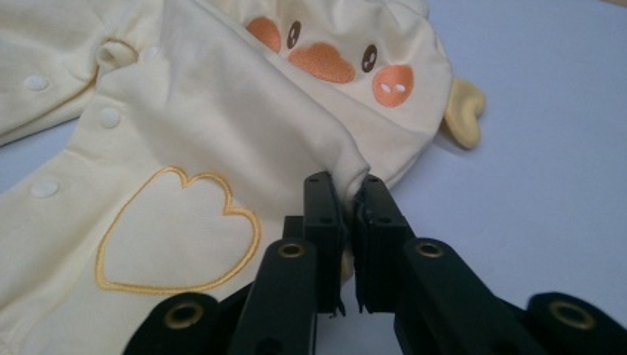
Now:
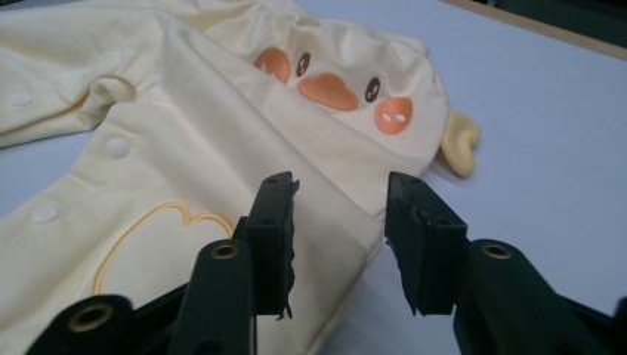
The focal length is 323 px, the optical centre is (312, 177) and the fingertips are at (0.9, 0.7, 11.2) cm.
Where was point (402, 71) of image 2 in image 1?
[401, 36]
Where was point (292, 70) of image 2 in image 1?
[282, 41]
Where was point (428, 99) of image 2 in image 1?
[429, 66]
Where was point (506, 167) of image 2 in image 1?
[513, 136]
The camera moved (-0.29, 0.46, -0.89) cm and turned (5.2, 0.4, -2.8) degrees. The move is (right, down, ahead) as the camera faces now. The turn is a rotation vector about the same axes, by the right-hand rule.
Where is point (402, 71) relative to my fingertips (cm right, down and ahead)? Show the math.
Same point in image 1: (401, 36)
Lens distortion: small
With the camera's turn undone = (401, 36) rotated by (-5.2, -0.4, 2.8) degrees = (401, 74)
Shift in y = 74 - 71 = 3 px, too small to triangulate
Depth: about 21.0 cm
Right of the camera = (x - centre x) * depth / focal length = (402 - 312) * 21.0 / 323 = 5.9 cm
Down from the camera = (y - centre y) * depth / focal length = (71 - 177) * 21.0 / 323 = -6.9 cm
From the fingertips = (right, down, depth) - fingertips = (5.9, -6.9, 21.0) - (0.9, 0.7, 11.2) = (5.0, -7.6, 9.8) cm
Between the fingers? no
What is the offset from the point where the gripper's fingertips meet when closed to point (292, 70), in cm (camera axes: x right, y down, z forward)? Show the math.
Same point in image 1: (282, 41)
Lens distortion: small
With the camera's turn undone = (282, 41) rotated by (-5.2, -0.4, 2.8) degrees = (287, 73)
Shift in x = 287 - 292 = -5 px, too small to triangulate
Depth: about 21.7 cm
Right of the camera = (x - centre x) * depth / focal length = (292 - 312) * 21.7 / 323 = -1.3 cm
Down from the camera = (y - centre y) * depth / focal length = (70 - 177) * 21.7 / 323 = -7.2 cm
From the fingertips = (right, down, depth) - fingertips = (-1.3, -7.2, 21.7) - (0.9, 0.7, 11.2) = (-2.2, -7.9, 10.5) cm
Between the fingers? no
